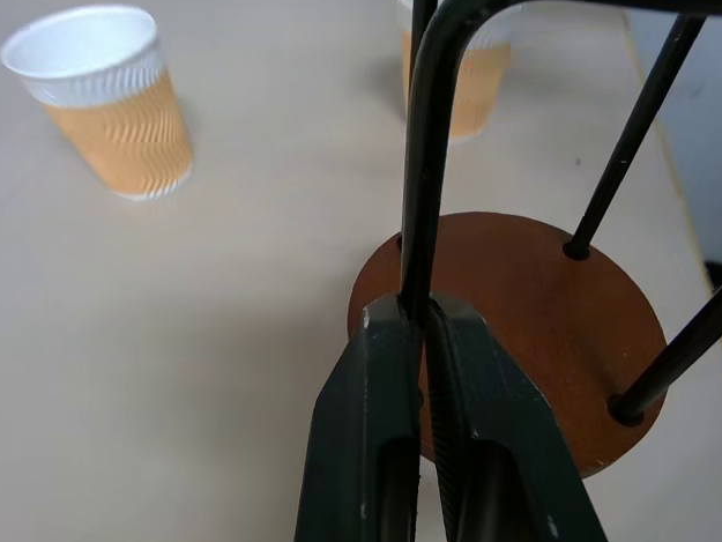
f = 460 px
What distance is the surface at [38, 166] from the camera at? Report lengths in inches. 11.7 in
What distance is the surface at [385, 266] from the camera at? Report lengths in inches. 6.0 in
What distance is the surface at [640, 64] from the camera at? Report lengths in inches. 13.8 in
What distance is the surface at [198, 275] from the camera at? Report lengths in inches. 9.5 in
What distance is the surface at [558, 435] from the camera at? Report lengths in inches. 2.4 in
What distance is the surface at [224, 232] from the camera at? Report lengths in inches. 10.2 in
